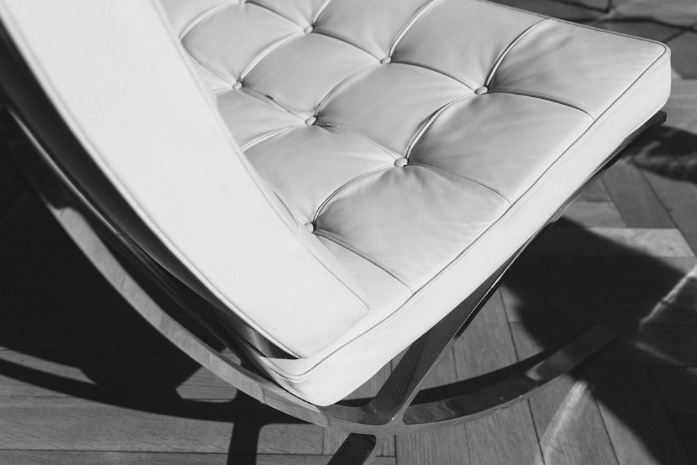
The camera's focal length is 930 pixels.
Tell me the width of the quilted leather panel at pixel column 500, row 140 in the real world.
About 122 mm, judging by the image.
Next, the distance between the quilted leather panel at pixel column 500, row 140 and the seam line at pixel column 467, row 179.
63 mm or so.
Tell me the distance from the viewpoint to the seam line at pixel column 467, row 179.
That's 1003 mm.
